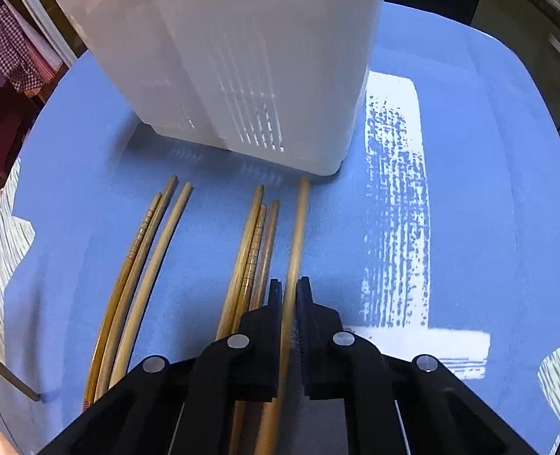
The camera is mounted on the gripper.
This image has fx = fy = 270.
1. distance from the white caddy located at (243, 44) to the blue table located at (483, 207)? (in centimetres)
It comes to 15.7cm.
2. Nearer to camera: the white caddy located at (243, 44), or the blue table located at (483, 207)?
The closer one is the white caddy.
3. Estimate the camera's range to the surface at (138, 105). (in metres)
0.133m.
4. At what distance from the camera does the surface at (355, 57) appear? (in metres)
Somewhere near 0.067m.
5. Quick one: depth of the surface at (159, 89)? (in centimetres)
About 11.2cm from the camera.
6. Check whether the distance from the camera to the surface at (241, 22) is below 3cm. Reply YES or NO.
NO.
